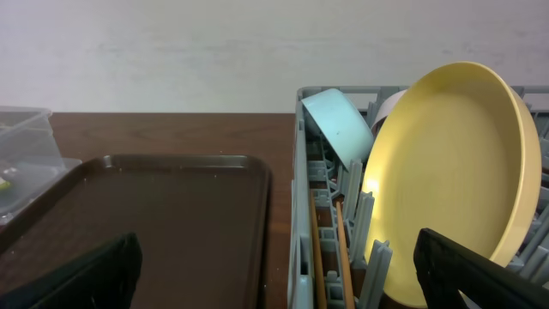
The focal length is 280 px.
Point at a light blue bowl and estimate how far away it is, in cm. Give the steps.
Position in the image: (334, 112)
Opposite edges: (324, 135), (359, 112)
Span in pixels = sqrt((359 - 324)^2 + (135 - 112)^2) = 42 px
Physical span ≈ 5.1 cm
Distance = focal length * physical span / span in pixels = 280 * 5.1 / 42 = 34.0 cm
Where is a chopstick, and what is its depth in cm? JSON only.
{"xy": [346, 267], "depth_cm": 25.9}
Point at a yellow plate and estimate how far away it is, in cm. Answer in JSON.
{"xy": [452, 176], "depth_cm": 21.3}
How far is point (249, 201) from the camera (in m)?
0.363
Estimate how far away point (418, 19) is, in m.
0.503
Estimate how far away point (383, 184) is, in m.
0.294
